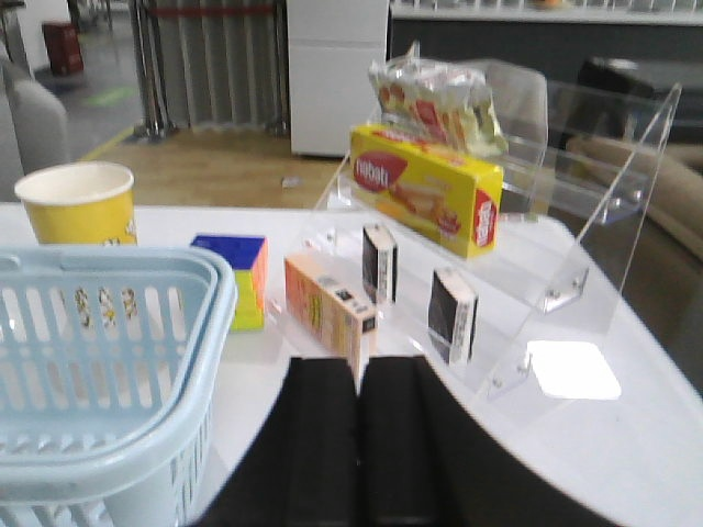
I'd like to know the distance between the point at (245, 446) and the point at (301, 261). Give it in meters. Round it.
Approximately 0.22 m.
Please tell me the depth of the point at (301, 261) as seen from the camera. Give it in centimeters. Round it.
Approximately 63 cm.
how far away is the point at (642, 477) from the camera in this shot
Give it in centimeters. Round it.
Approximately 48 cm.
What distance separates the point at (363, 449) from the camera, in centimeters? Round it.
Approximately 9 cm.
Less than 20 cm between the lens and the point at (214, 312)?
Nope.
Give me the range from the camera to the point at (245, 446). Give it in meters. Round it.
Approximately 0.50 m.
